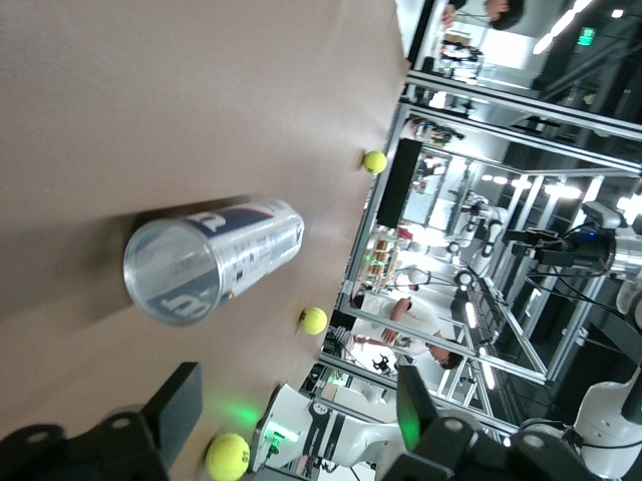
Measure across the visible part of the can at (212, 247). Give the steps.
True size ≈ 7.3 cm
Opposite edges: (206, 212), (223, 303)
Apparent size = √((223 - 206)² + (303 - 212)²) = 93 px
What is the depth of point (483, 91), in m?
1.375
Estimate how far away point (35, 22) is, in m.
0.169
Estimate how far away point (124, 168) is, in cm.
24.6
